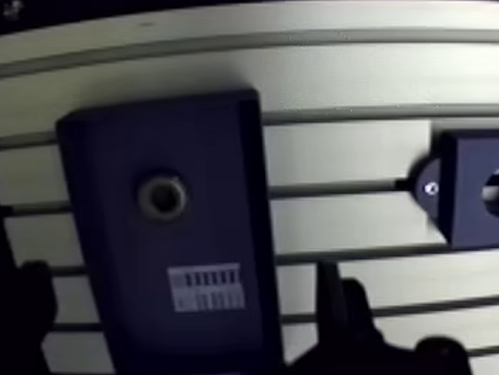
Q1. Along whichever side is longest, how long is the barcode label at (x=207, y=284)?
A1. ~5.0 cm

